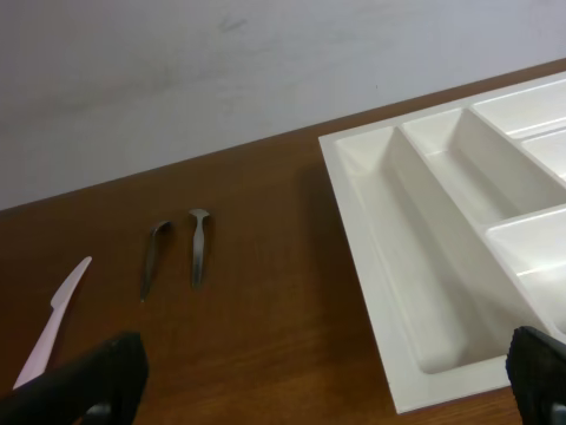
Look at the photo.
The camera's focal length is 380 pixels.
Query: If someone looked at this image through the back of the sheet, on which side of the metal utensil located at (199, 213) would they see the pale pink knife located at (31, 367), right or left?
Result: right
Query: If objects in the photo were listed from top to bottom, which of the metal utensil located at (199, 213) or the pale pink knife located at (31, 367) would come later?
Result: the pale pink knife
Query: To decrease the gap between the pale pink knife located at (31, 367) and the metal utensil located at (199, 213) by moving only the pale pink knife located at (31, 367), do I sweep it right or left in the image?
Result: right
